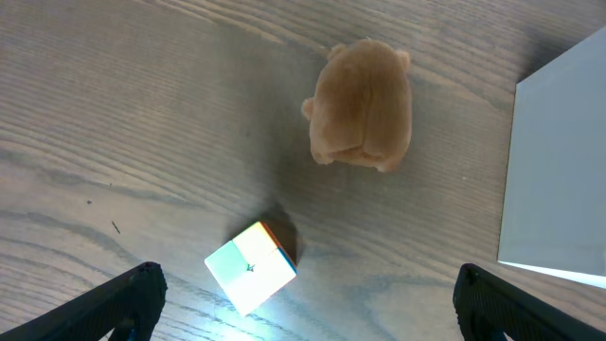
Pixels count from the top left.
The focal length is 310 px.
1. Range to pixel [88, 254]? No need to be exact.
~271 mm
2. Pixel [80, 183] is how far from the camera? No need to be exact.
~283 mm
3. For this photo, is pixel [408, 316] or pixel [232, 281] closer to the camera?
pixel [232, 281]
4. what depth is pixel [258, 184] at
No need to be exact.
~289 mm
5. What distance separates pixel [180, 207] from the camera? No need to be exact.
~282 mm
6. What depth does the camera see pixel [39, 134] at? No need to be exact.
~291 mm
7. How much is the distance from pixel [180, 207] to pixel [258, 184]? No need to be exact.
~74 mm
